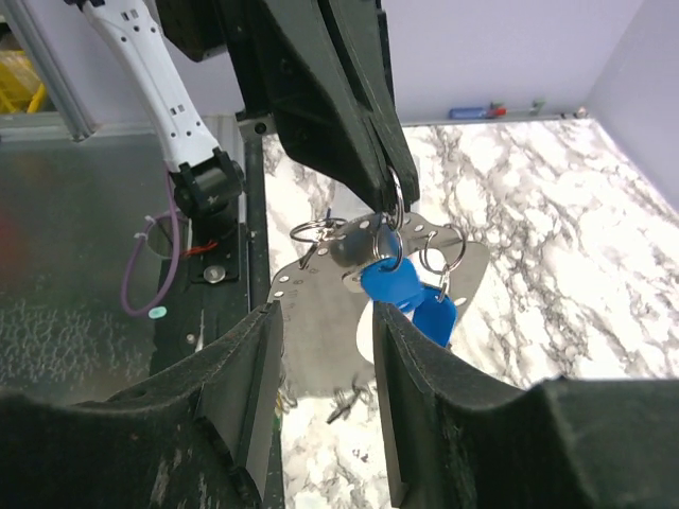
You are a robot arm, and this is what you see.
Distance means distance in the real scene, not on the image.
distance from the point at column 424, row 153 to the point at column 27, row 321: 68.6 centimetres
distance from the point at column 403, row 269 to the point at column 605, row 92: 94.7 centimetres
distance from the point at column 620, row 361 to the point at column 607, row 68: 63.5 centimetres
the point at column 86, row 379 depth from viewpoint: 50.8 centimetres
